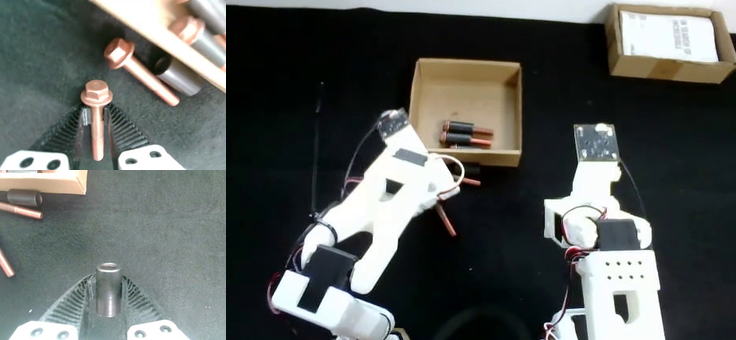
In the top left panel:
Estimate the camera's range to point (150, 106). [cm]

About 13.8 centimeters from the camera.

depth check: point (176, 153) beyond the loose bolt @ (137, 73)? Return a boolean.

True

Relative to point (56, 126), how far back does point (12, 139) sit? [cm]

Just about 3.9 centimeters.

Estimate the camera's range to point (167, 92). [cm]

Looks like 12.7 centimeters.

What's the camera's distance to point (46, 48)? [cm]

Maybe 11.1 centimeters.

